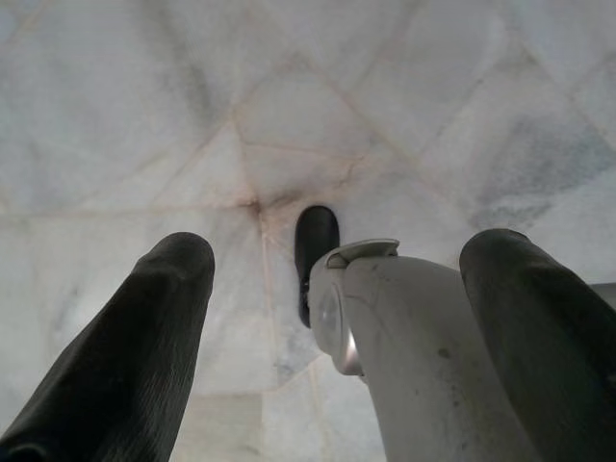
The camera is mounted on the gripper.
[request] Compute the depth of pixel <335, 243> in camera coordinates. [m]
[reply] 0.583 meters
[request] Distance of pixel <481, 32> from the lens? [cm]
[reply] 58.1 centimeters
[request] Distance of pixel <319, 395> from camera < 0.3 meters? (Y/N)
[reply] N
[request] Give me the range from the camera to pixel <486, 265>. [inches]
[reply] 3.5 inches
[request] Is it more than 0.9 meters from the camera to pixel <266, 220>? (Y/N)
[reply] N
